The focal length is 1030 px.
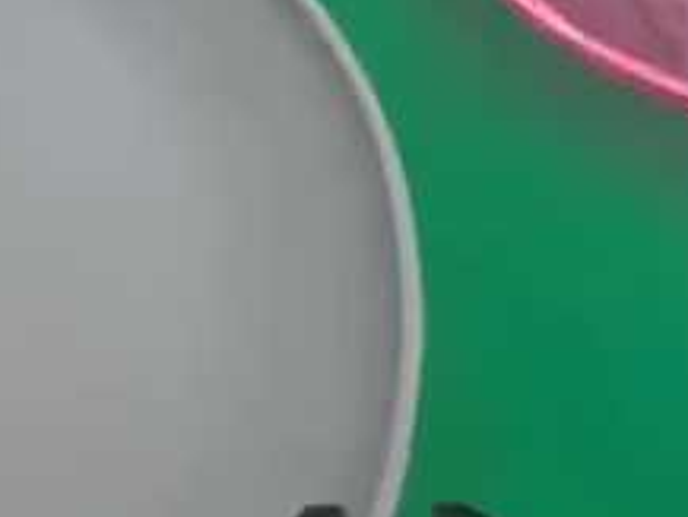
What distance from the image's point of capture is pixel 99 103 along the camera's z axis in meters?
0.160

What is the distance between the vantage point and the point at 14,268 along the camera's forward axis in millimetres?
145

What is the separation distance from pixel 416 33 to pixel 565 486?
9.2cm

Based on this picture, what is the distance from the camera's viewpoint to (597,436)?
152 millimetres

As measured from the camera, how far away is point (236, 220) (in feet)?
0.488

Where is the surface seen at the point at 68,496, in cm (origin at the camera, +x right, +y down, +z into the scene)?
(-3.5, 3.0, 12.6)

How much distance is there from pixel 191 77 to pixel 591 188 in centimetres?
7.0

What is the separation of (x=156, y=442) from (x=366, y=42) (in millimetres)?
94

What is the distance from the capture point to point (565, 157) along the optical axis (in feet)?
0.606

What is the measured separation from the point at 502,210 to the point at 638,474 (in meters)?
0.050

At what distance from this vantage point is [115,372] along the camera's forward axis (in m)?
0.136

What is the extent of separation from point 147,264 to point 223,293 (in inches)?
0.48

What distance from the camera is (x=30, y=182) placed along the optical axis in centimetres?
15.3

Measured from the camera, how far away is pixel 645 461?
15.0cm

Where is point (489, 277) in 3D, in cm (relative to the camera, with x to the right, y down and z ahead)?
(2.3, 0.3, 16.7)

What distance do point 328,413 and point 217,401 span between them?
0.61 inches

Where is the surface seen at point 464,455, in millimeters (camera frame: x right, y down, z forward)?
(17, 28, 146)

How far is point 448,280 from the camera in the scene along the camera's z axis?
0.165 metres
